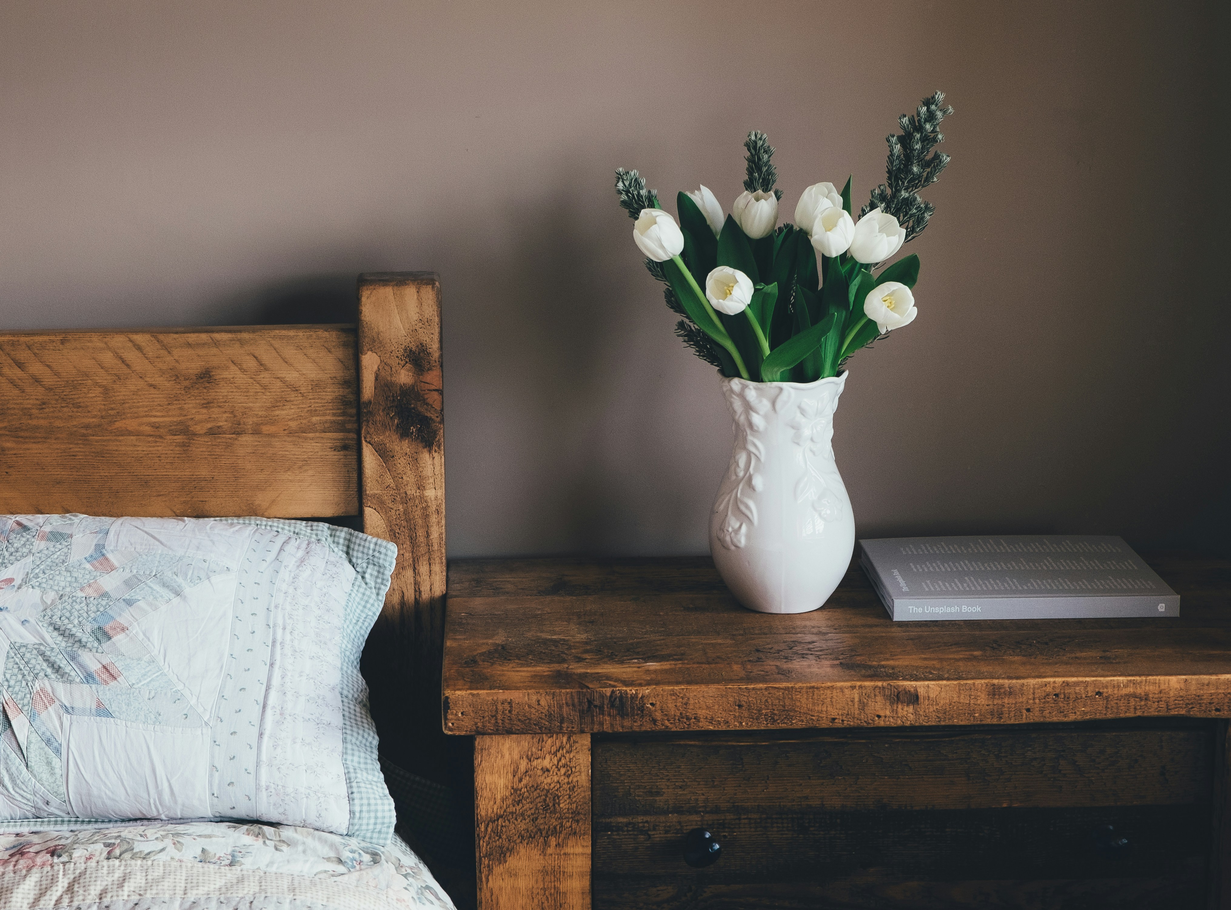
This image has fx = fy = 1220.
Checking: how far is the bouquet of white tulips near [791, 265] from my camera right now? 109.0 cm
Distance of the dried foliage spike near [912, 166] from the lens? 105.4 cm
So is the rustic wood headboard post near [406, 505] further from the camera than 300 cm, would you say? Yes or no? no
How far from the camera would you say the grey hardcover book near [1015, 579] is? 114.6 cm
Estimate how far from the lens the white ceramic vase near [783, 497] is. 109.3 cm
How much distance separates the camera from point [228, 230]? 122.1 cm
